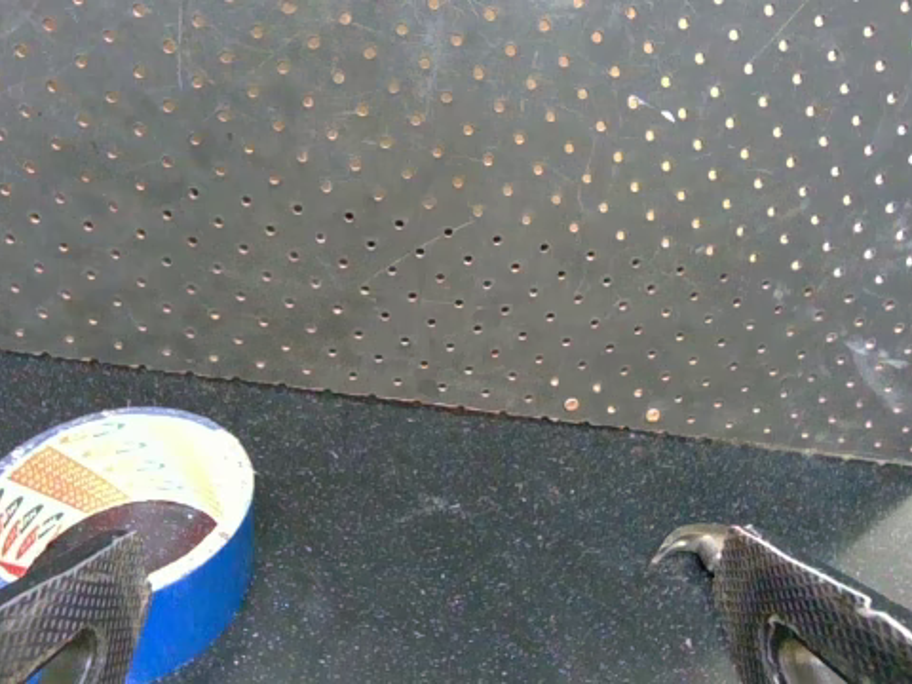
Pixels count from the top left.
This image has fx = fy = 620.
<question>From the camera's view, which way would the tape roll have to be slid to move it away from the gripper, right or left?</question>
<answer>left</answer>
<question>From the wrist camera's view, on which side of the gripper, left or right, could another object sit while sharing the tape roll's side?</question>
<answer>left</answer>
